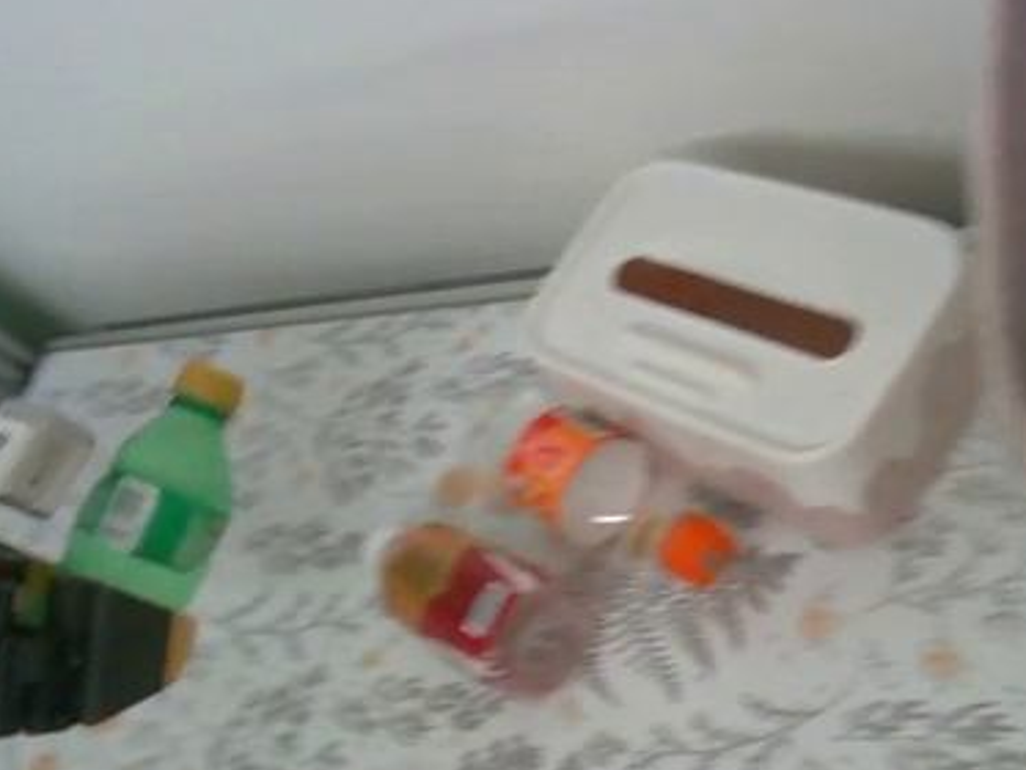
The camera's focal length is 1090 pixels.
> After the orange cap at column 697, row 548 and the green bottle at column 152, row 521 trade places, the orange cap at column 697, row 548 ends up on which side of where it started in the image, right or left?
left
> With x increasing rightward in the image, would sorting the list [the orange cap at column 697, row 548, the green bottle at column 152, row 521] by ascending x leave it unchanged?
no
